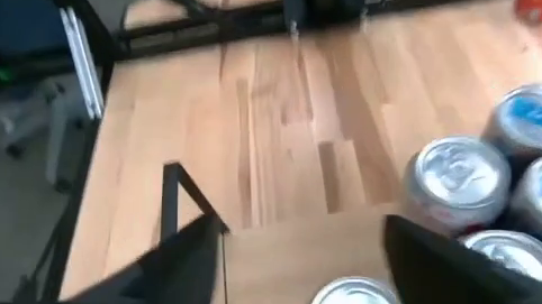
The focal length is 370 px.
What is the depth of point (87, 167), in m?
0.511
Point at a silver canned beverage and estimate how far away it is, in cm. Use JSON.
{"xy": [458, 169], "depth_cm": 23.4}
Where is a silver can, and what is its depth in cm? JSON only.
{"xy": [511, 248], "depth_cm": 20.2}
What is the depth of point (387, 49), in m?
0.532
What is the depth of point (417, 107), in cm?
47.0
